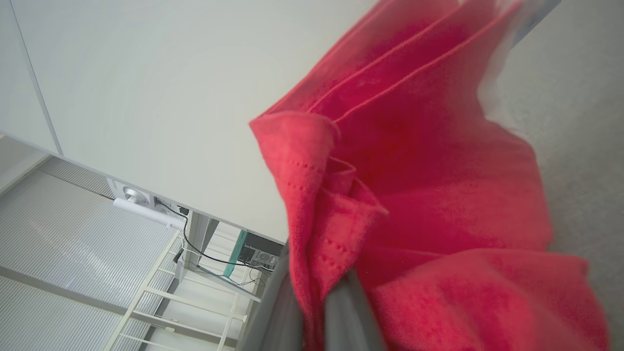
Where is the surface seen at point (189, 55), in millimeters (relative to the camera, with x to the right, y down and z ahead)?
(-306, -348, 587)

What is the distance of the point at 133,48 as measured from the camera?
590mm

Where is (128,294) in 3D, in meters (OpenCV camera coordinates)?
(-1.527, 0.829, 1.954)

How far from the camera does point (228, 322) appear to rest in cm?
214.8

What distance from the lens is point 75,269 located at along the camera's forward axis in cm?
187.5

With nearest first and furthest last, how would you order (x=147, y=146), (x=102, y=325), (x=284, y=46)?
(x=284, y=46), (x=147, y=146), (x=102, y=325)

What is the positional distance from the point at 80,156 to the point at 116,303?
160.7 centimetres

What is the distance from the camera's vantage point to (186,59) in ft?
1.95

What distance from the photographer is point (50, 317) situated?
1.68 metres

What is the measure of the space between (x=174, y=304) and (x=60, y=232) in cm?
112.6

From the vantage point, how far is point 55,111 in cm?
74.0

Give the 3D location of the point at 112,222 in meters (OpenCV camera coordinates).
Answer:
(-1.803, 0.247, 2.126)

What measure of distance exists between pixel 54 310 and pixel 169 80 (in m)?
2.23

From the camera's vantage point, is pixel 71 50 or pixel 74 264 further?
pixel 74 264

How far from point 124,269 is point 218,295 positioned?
2.674ft

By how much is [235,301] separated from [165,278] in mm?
661

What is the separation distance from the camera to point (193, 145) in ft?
2.52

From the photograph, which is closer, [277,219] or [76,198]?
[277,219]

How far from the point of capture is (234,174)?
827 millimetres

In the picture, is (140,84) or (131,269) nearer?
(140,84)

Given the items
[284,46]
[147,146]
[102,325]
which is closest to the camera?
[284,46]

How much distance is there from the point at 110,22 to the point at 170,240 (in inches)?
81.95

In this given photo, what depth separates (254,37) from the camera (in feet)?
1.78
